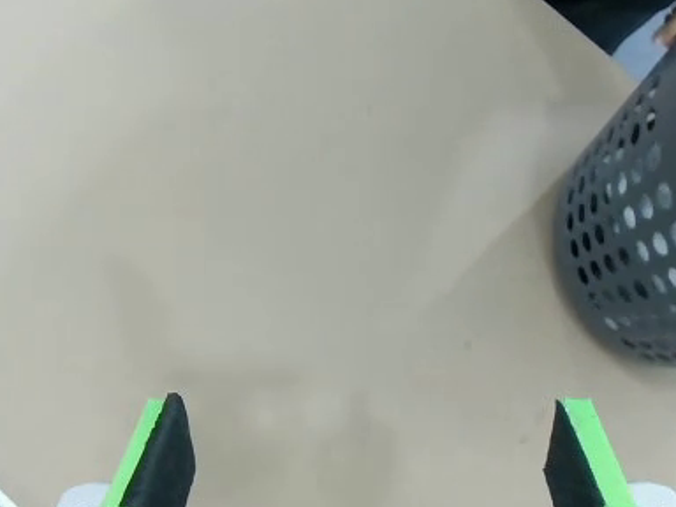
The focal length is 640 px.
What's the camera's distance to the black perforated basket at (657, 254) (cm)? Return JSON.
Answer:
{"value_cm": 33.4}
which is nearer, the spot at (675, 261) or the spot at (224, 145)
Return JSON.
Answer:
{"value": "spot at (675, 261)"}
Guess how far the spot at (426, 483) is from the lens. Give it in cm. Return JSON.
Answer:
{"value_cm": 42.6}
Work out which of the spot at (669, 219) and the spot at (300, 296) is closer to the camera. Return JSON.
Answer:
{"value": "spot at (669, 219)"}
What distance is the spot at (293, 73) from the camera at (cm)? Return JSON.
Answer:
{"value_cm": 47.7}
